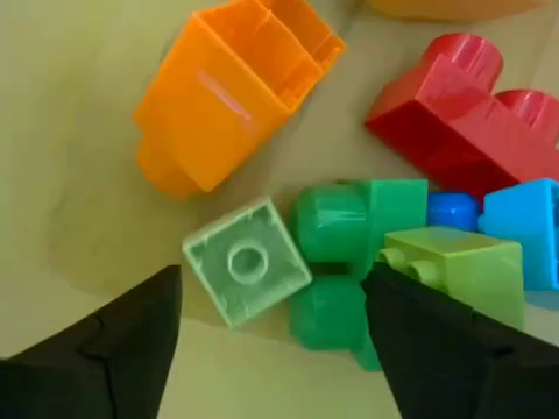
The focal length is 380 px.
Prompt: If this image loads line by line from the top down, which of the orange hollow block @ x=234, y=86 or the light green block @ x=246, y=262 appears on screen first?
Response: the orange hollow block

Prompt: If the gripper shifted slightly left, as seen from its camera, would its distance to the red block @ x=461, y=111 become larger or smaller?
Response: larger

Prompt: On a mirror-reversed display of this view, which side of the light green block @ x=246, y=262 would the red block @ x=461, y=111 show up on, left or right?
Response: left

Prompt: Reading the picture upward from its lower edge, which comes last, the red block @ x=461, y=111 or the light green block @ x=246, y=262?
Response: the red block

